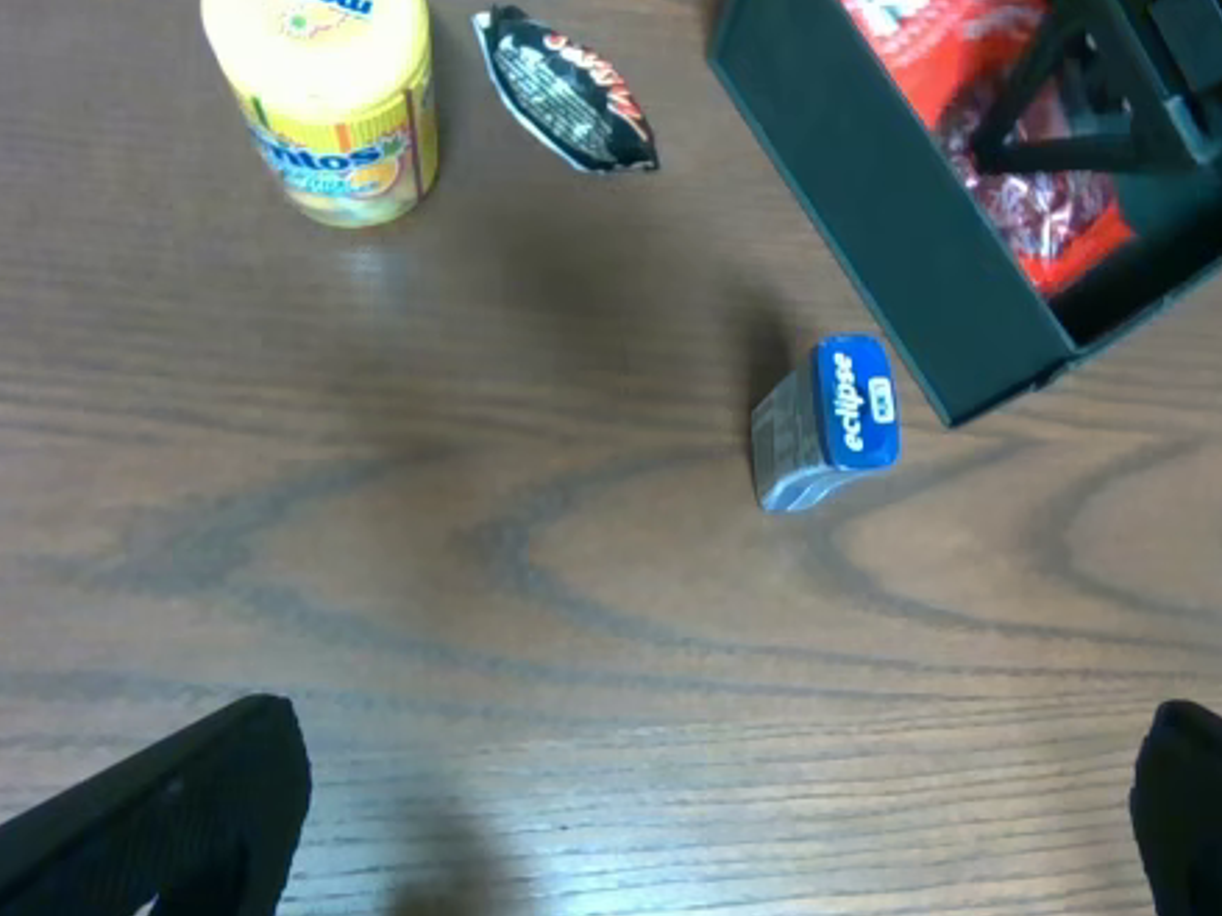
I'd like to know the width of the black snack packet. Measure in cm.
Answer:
About 3.5 cm
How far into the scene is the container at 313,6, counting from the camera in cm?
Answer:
About 23.2 cm
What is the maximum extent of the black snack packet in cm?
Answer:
About 8.3 cm
